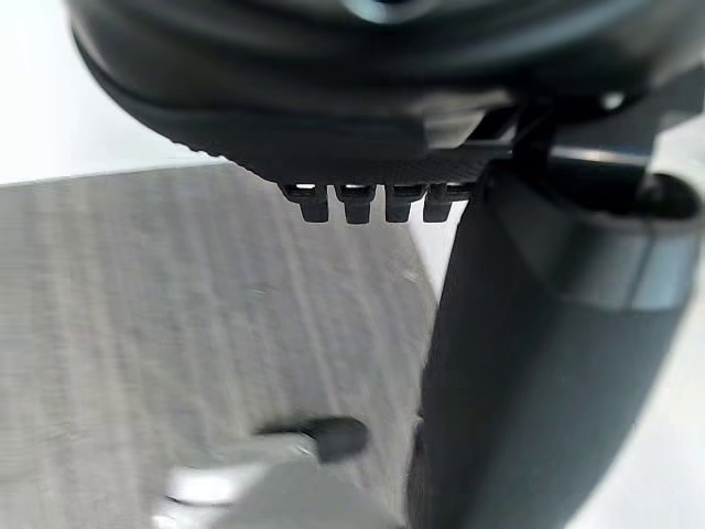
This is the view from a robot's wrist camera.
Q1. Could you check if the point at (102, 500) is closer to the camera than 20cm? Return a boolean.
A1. False

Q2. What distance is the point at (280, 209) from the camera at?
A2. Approximately 63.9cm.

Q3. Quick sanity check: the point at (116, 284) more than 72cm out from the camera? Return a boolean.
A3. False

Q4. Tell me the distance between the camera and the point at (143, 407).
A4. Approximately 48.8cm.

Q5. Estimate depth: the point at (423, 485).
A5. Approximately 7.7cm.

